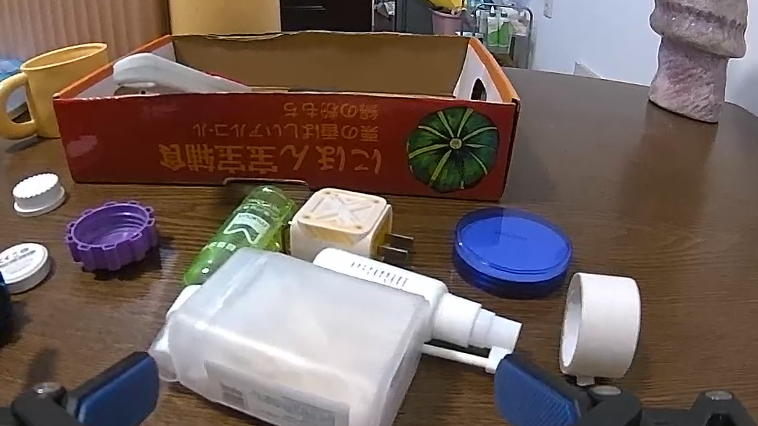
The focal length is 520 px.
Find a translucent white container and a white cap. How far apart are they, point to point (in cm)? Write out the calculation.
Translucent white container: at (299, 346), depth: about 17.3 cm
White cap: at (602, 325), depth: about 18.0 cm
Gap in the image plane: about 11.6 cm
Depth gap = 18.0 - 17.3 = 0.7 cm
Total distance = sqrt(gap in the image plane^2 + depth gap^2) = sqrt(11.6^2 + 0.7^2) = 11.6 cm
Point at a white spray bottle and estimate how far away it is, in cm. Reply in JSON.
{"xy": [417, 297], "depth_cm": 19.5}
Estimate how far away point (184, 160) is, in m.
0.348
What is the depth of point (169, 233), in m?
0.310
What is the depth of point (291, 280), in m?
0.199
